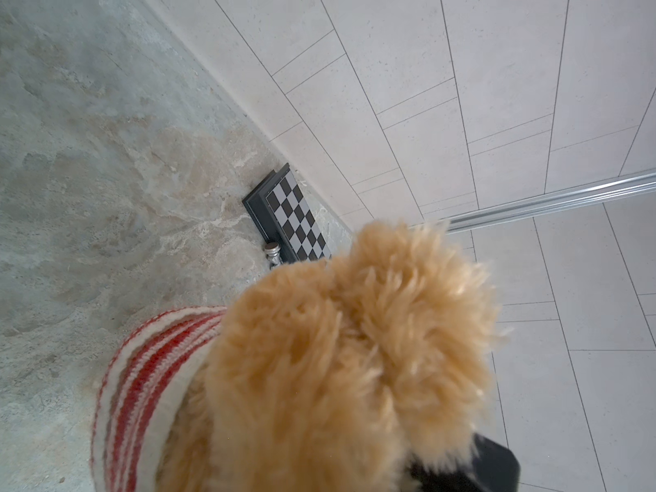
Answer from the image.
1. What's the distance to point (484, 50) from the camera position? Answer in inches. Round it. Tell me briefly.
18 inches, roughly.
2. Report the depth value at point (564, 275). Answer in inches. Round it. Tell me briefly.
Point (564, 275) sits about 27 inches away.
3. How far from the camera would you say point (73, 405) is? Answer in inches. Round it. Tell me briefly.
Somewhere near 8 inches.
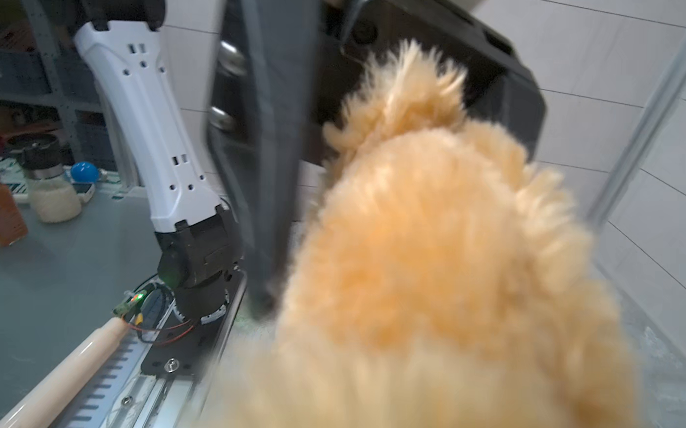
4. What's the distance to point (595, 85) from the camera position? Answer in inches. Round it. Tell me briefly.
24 inches, roughly.
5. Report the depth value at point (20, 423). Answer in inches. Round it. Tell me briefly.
Point (20, 423) sits about 12 inches away.
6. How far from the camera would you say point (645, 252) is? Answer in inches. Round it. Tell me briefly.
Somewhere near 24 inches.
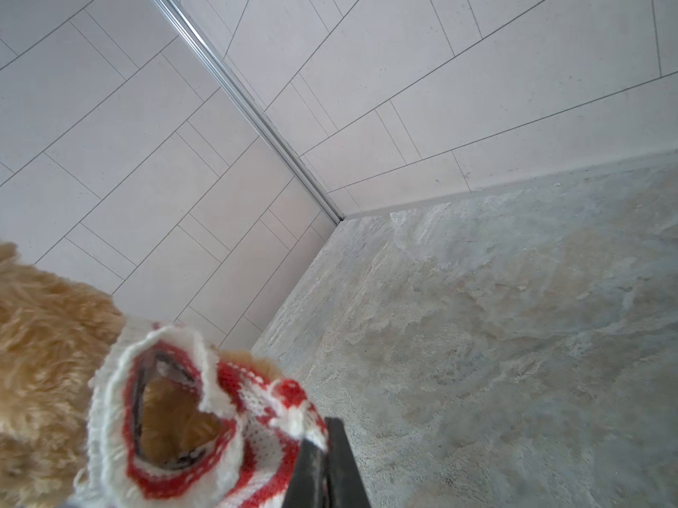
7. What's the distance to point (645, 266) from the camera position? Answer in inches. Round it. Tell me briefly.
11 inches, roughly.
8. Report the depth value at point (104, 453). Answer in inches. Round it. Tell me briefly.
Point (104, 453) sits about 3 inches away.
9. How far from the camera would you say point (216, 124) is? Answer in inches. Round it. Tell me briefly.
Somewhere near 27 inches.
